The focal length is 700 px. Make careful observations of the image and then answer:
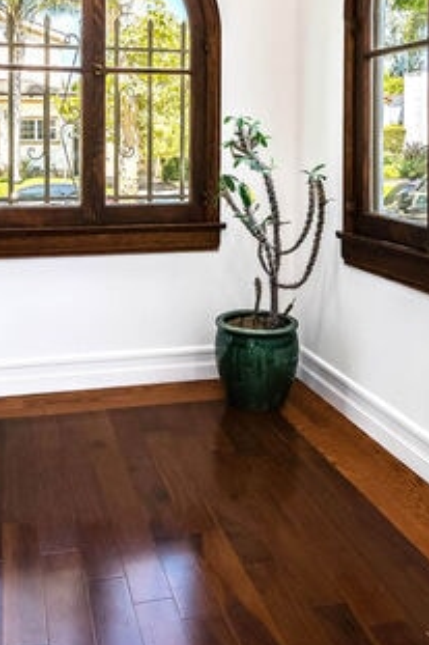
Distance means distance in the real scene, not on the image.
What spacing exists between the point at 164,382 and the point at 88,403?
397mm

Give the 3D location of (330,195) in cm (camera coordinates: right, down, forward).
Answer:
(51, -56, 304)

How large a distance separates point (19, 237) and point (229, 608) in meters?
1.74

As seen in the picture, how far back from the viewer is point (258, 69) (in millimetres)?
3159

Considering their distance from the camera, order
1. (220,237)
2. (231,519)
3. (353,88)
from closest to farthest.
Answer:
1. (231,519)
2. (353,88)
3. (220,237)

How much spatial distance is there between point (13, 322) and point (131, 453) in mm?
854

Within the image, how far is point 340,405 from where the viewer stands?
3.08 meters

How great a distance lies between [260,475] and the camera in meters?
2.54

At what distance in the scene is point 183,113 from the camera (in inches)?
123

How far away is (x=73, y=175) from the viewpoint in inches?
120

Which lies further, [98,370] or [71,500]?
[98,370]

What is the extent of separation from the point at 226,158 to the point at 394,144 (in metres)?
0.87

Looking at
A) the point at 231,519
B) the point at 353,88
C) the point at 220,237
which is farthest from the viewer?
the point at 220,237

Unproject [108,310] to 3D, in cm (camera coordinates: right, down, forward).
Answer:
(-48, -7, 320)

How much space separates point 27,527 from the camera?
2200mm

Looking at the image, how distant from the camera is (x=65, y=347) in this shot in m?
3.18

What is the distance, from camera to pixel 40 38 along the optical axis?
284 centimetres

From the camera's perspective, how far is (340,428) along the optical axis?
2926 millimetres

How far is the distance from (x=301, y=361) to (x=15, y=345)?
1.32 m

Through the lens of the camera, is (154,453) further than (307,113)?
No

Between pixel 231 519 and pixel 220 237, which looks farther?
pixel 220 237

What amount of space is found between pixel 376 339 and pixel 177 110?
52.4 inches

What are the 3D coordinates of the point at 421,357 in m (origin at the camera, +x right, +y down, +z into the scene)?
(0.71, 0.10, 2.52)
